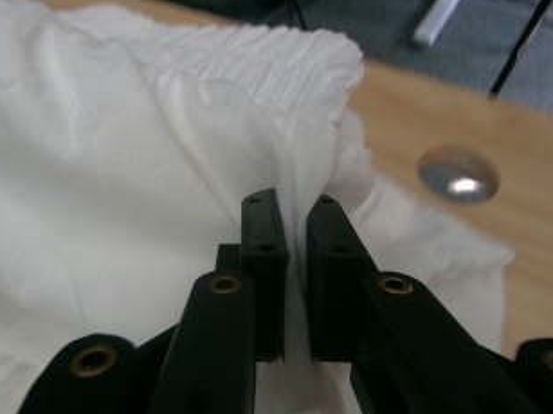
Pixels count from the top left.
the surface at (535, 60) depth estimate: 52.6 in.
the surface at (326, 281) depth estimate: 3.0 in.
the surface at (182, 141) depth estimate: 4.2 in.
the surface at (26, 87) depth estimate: 4.3 in.
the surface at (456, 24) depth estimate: 57.8 in.
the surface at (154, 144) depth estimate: 4.1 in.
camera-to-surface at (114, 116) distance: 4.2 in.
